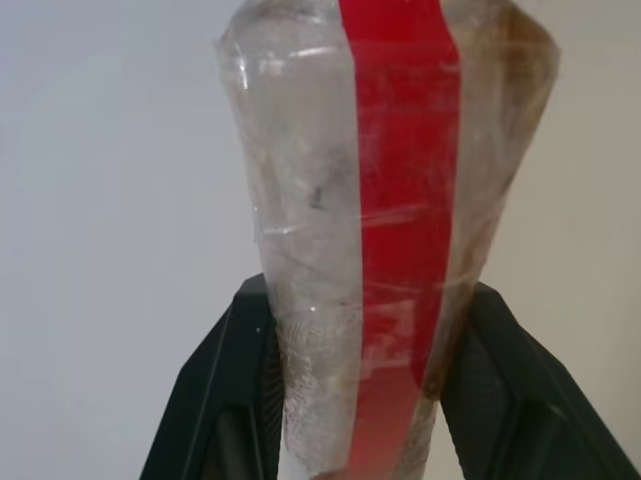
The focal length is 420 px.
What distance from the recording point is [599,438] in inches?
2.42

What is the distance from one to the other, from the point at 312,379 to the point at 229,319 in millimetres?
19

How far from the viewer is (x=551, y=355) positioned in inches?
2.60

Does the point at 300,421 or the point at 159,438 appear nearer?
the point at 159,438

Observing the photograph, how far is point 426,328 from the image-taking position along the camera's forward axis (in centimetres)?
6.7

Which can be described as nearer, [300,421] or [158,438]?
[158,438]

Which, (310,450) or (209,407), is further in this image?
(310,450)

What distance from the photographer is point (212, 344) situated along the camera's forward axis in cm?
6.7

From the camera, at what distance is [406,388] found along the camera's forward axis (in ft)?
0.242

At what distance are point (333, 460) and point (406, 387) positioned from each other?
0.026 meters

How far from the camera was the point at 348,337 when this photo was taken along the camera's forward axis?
0.221 ft

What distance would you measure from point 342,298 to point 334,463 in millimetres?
43

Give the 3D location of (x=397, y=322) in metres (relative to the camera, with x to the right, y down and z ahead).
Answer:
(0.012, 0.013, 0.066)

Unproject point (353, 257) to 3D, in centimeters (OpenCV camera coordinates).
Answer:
(0.5, 0.3, 6.2)

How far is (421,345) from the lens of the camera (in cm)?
6.9

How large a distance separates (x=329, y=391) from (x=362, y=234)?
0.032 m

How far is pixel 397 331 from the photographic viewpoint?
0.218 feet

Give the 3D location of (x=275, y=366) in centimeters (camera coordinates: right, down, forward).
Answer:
(-0.8, 2.2, 7.0)

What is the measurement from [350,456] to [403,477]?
0.017m

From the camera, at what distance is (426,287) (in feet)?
0.209

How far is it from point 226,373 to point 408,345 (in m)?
0.030
